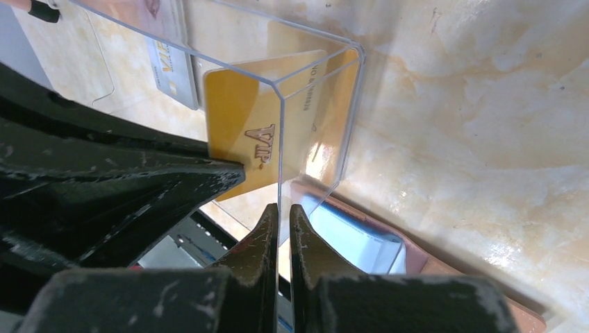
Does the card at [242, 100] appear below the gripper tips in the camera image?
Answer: no
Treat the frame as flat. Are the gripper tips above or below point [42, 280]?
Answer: above
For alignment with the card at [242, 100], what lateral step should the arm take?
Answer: 1.9 centimeters left
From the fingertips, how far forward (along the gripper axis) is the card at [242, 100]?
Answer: approx. 2.5 centimeters
